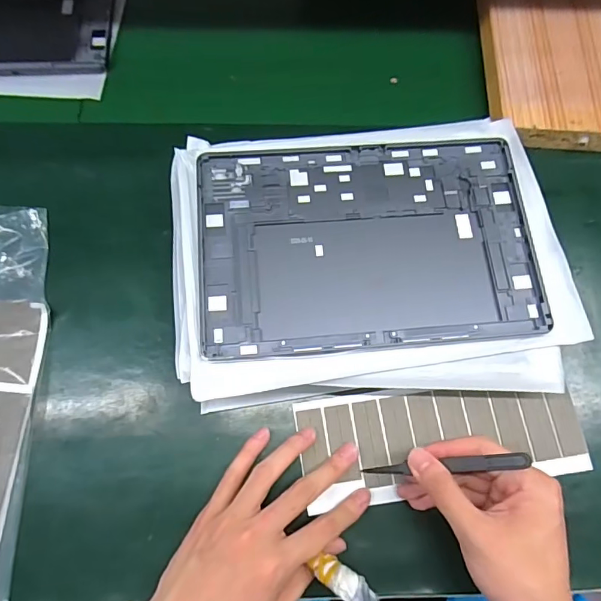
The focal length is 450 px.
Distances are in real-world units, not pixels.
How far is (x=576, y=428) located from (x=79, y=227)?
17.06 inches

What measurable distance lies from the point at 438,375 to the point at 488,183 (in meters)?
0.164

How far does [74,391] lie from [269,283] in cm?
17.2

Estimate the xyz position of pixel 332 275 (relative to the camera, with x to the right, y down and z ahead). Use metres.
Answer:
(0.024, -0.019, 0.346)

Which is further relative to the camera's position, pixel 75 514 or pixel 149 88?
pixel 149 88

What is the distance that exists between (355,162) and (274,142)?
0.236 feet

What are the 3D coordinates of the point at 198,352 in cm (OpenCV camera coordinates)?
(-7.1, 3.6, 31.7)

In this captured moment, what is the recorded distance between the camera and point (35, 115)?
432mm

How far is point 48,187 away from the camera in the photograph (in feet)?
1.306

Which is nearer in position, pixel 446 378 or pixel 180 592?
pixel 180 592

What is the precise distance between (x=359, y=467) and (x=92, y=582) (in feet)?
0.661

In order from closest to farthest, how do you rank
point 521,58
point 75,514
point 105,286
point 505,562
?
point 505,562 < point 75,514 < point 105,286 < point 521,58

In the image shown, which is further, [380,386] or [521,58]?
[521,58]

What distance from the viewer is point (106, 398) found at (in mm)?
350

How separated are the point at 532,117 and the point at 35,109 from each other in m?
0.461

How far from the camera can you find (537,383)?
32.7 cm

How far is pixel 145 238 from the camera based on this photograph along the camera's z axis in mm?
394

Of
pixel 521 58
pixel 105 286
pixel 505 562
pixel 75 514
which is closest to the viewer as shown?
pixel 505 562

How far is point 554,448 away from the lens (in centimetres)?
34.5

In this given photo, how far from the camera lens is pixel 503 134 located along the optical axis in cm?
38.0

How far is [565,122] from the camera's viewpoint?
1.334 feet

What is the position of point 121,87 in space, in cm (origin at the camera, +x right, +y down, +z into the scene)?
(-17.7, -21.1, 45.3)

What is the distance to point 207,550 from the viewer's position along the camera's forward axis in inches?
11.35
